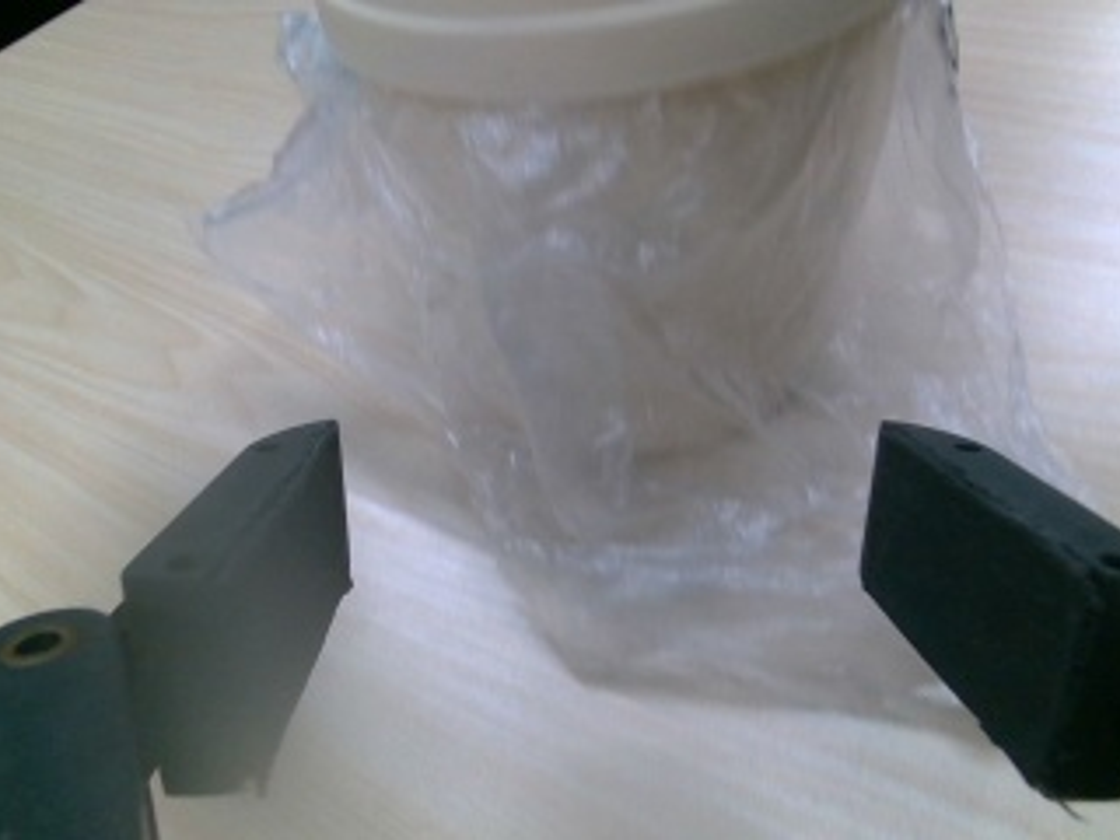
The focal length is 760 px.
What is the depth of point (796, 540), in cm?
20.3
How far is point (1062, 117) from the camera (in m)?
0.30
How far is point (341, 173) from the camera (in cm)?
19.0
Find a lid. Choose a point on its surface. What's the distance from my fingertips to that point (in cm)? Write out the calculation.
Where the fingertips would meet: at (597, 477), depth ≈ 11.2 cm
Lid: at (505, 50), depth ≈ 13.1 cm
Forward = object depth − fingertip depth = 13.1 − 11.2 = 1.9 cm
Right of the fingertips ≈ -1.4 cm
Down from the fingertips ≈ -7.3 cm
Straight-line distance = √(forward² + right² + down²) = √(1.9² + (-1.4)² + (-7.3)²) = 7.7 cm
